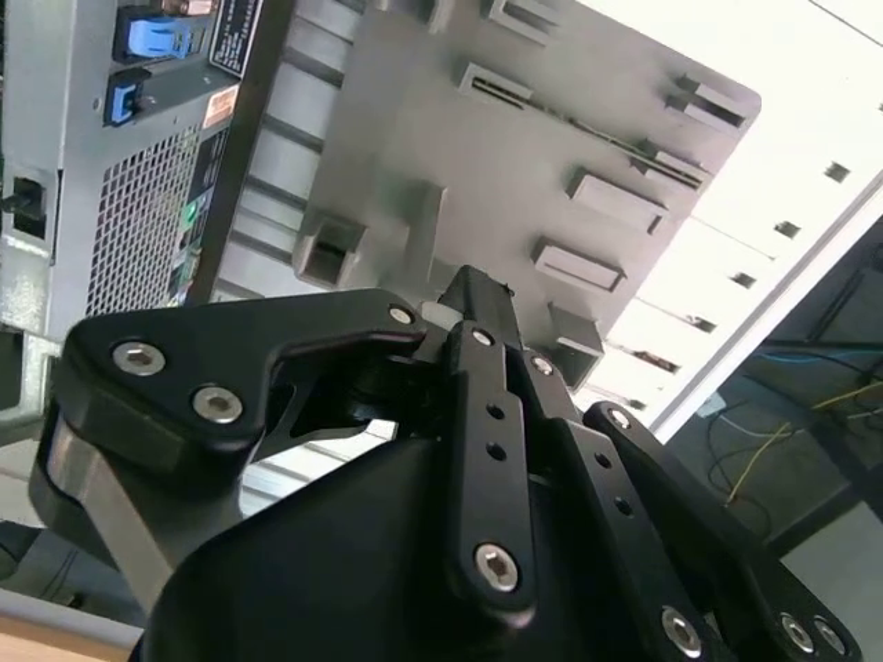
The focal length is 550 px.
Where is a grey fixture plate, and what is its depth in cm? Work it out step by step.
Position in the image: (409, 137)
Opposite edges: (335, 105), (687, 214)
Apparent span = sqrt((687 - 335)^2 + (214 - 105)^2) = 368 px
True span: about 21.6 cm
Depth = focal length * true span / apparent span = 550 * 21.6 / 368 = 32.3 cm
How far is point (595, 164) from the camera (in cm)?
31.4
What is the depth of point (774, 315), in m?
0.369
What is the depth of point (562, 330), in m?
0.342
